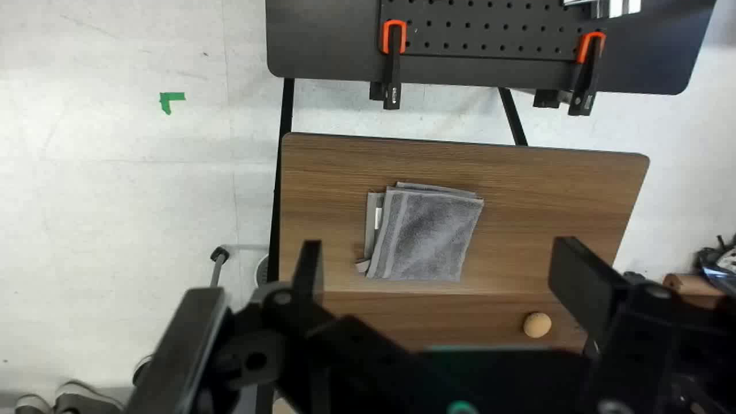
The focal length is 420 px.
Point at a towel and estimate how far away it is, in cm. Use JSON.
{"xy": [430, 211], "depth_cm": 70.8}
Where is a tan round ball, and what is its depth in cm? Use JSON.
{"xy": [537, 322], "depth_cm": 79.3}
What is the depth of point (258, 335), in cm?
10.7
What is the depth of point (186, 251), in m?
1.487
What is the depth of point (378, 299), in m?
0.764
